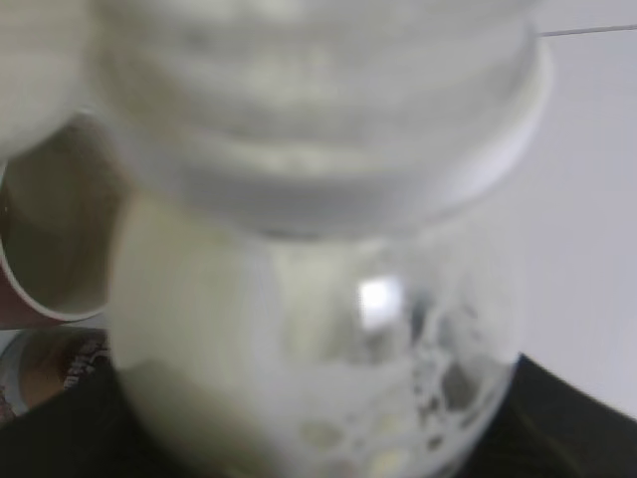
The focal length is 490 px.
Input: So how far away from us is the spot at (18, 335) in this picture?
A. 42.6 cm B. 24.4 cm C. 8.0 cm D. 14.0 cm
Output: B.
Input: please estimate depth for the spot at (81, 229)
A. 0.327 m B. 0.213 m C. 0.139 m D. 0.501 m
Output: B.
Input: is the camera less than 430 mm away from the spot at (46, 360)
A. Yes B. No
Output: A.
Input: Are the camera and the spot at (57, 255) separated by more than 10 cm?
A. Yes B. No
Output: A.
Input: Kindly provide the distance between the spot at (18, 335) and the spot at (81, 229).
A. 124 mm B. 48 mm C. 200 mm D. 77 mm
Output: D.
